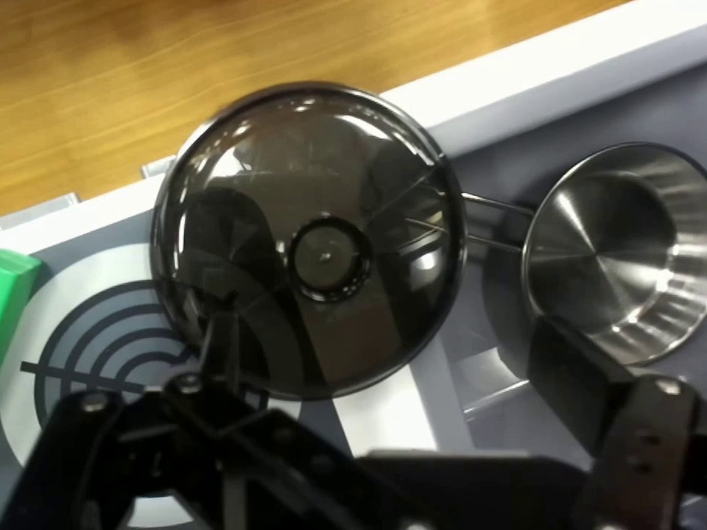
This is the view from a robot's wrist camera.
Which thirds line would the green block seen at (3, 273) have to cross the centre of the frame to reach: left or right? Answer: right
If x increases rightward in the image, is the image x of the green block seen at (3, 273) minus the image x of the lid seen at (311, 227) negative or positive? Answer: negative
